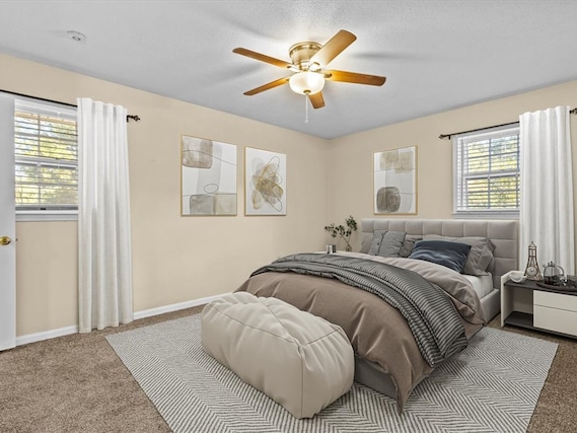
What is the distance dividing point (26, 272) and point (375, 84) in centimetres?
350

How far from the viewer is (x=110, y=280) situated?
130 inches

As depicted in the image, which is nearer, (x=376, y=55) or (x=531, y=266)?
(x=376, y=55)

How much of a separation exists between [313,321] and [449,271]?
1.49 metres

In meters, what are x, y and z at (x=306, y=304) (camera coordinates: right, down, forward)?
(0.14, 0.68, 2.44)

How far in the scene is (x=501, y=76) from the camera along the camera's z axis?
3.07m

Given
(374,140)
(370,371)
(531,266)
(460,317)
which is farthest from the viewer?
(374,140)

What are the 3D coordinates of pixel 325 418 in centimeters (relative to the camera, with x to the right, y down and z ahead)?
(21, 114, 179)

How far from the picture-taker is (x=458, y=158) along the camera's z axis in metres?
4.04

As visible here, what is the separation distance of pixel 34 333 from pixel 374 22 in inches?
154

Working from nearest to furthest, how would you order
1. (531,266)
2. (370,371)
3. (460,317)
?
1. (370,371)
2. (460,317)
3. (531,266)

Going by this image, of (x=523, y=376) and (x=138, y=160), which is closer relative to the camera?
(x=523, y=376)

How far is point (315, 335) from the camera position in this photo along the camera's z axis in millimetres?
1920

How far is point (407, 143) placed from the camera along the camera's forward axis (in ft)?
14.9

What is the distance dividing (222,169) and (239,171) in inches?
10.6

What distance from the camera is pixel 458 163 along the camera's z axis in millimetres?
4040

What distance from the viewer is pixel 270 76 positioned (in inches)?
125

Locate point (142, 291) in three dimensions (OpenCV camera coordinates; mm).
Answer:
(-1640, 845, 3648)

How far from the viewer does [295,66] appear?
249 cm

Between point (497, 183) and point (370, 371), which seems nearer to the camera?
point (370, 371)

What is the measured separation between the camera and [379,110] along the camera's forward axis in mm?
4098

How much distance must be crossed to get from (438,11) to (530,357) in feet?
8.80

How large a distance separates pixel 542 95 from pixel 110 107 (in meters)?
4.52
